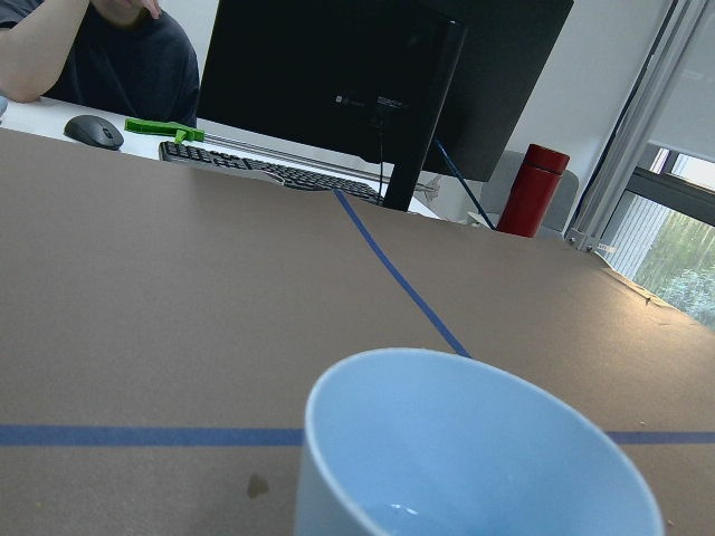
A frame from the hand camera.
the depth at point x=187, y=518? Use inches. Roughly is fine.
In this image, the depth of point x=187, y=518 is roughly 7 inches.
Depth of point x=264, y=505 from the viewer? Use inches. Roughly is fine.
Point x=264, y=505 sits 7 inches from the camera.
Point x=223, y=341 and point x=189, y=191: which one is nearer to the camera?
Comparing point x=223, y=341 and point x=189, y=191, the smaller distance from the camera belongs to point x=223, y=341.
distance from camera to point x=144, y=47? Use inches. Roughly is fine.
In this image, the depth of point x=144, y=47 is roughly 48 inches.
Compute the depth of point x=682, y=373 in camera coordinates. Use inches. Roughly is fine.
From where the picture was taken, point x=682, y=373 is about 17 inches away.
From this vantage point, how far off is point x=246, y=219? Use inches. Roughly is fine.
Point x=246, y=219 appears at a camera distance of 18 inches.
